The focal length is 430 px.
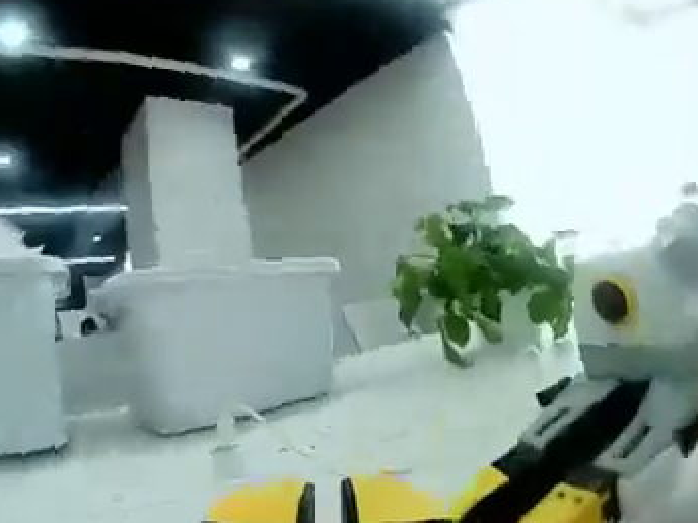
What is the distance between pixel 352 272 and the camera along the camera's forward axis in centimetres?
352.7

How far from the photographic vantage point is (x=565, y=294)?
0.76 metres

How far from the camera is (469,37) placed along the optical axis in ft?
8.69

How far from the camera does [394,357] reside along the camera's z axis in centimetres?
110.8

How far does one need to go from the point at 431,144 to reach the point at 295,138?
1633mm

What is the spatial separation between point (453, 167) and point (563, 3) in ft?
4.58

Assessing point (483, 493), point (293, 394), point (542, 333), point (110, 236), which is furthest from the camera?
point (110, 236)

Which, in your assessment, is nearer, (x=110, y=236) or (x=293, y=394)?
(x=293, y=394)

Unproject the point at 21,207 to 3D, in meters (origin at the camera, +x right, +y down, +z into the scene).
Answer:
(-3.705, -0.638, 3.787)

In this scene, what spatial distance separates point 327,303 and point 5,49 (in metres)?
2.64

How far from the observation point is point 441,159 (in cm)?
288.3

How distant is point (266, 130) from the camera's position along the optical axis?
4.09m

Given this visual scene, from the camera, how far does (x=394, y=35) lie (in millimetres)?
2961

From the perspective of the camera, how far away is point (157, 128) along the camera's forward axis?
279.4cm

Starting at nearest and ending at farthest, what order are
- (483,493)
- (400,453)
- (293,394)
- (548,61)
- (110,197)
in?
(483,493), (400,453), (293,394), (548,61), (110,197)

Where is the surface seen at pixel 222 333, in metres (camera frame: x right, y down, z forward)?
(-0.189, 0.107, 0.613)

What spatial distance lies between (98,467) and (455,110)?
2897mm

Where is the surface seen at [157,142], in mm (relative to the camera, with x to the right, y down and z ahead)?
(-1367, -861, 2773)

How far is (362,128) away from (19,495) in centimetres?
343.2

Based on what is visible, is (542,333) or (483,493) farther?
(542,333)

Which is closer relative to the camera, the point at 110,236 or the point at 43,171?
the point at 43,171

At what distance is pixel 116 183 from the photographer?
161.61 inches

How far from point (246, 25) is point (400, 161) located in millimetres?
1511
